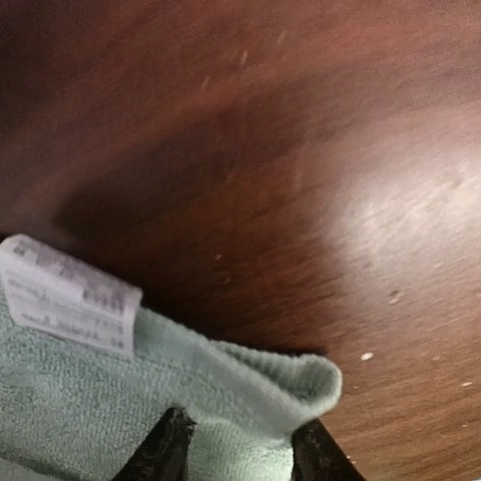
1. how far left right up down to get on the light blue towel at (62, 408)
A rough figure will do.
Left: 6 centimetres, up: 0 centimetres.
